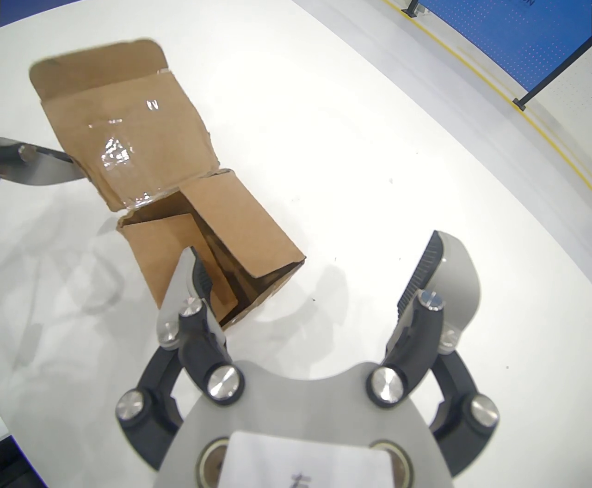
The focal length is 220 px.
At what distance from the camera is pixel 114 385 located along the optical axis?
14.3 cm

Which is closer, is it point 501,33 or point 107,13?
point 107,13

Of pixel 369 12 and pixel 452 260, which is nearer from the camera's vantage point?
pixel 452 260

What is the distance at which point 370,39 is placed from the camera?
71.28 inches

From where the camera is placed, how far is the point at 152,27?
0.956 ft

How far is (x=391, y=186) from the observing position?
290 millimetres

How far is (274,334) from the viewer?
0.608ft

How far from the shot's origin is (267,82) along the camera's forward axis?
1.004 ft

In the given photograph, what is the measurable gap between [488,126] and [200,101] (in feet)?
7.41

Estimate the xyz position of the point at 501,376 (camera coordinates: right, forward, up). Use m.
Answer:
(0.215, 0.221, -0.162)

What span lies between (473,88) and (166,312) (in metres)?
2.75

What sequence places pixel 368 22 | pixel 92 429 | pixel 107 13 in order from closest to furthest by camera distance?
pixel 92 429, pixel 107 13, pixel 368 22

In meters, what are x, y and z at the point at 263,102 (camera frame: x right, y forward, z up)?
(-0.048, 0.289, 0.164)

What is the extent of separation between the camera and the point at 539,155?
177.1cm

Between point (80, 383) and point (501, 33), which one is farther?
point (501, 33)

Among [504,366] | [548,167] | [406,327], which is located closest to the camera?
[406,327]

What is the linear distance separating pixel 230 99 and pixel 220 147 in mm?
78

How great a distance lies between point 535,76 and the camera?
70.42 inches

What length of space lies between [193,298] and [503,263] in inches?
14.68

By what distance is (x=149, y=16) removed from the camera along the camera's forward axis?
29.9 centimetres

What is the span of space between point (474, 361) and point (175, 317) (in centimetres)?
29.0

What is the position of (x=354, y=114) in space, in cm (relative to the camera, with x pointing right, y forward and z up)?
(7.9, 32.7, 16.6)

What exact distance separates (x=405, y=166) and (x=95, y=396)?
1.303 feet
